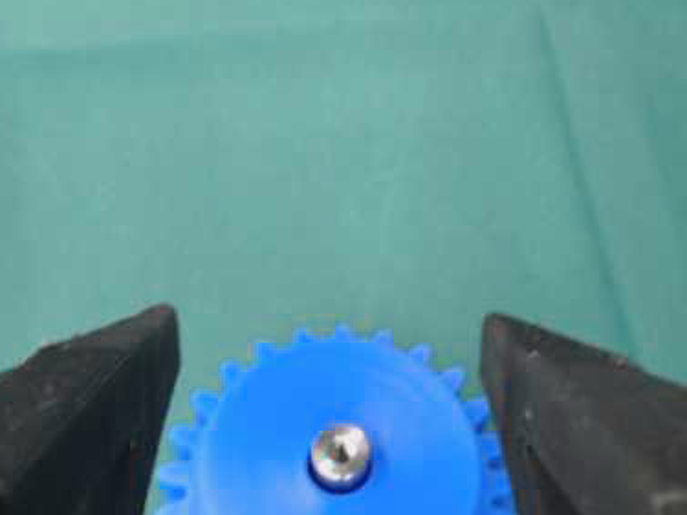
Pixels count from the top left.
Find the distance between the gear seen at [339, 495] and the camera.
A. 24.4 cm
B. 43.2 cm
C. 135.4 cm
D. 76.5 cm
A.
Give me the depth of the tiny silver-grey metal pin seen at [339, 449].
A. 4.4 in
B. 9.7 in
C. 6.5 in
B.
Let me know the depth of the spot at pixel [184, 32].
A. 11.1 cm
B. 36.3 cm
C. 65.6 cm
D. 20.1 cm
B.
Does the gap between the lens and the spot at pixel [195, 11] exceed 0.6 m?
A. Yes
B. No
B.
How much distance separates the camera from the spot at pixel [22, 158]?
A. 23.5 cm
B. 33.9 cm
B.
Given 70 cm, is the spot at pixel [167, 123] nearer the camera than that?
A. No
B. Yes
B.
